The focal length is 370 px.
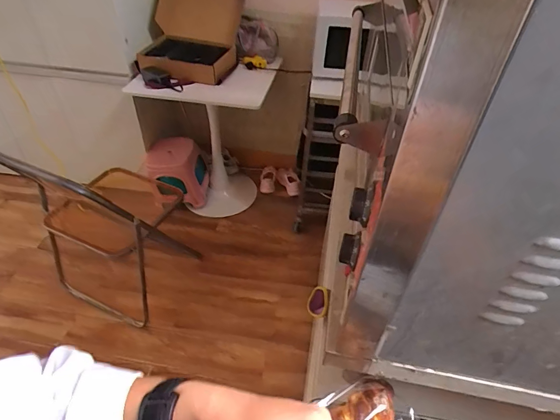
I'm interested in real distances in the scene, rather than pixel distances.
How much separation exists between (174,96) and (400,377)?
4.163 ft

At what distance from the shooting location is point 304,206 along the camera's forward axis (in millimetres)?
1884

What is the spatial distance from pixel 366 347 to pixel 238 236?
1476 mm

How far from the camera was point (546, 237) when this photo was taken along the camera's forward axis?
330 mm

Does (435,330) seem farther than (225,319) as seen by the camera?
No

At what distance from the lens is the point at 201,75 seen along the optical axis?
1450mm

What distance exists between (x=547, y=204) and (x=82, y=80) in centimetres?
171.4

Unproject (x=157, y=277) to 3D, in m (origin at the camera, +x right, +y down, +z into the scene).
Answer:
(-0.560, 0.310, 1.669)

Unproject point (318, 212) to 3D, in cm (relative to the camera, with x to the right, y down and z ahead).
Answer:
(19.0, 1.4, 182.9)

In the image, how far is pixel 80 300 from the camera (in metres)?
1.518

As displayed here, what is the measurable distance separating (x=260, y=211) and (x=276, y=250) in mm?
237

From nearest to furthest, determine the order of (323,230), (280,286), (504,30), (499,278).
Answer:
(504,30), (499,278), (280,286), (323,230)

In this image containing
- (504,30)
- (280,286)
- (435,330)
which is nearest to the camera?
(504,30)

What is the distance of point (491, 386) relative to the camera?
1.649 feet

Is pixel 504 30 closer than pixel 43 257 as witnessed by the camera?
Yes

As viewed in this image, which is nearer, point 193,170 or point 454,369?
point 454,369

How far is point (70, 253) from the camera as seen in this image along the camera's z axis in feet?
5.309

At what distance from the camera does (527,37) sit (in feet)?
0.755

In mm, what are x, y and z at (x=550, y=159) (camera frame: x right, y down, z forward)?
(209, -39, 282)

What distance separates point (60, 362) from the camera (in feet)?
1.145

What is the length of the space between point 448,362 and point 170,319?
125.3 centimetres

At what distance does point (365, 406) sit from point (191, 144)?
1602 mm

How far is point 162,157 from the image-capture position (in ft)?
5.956
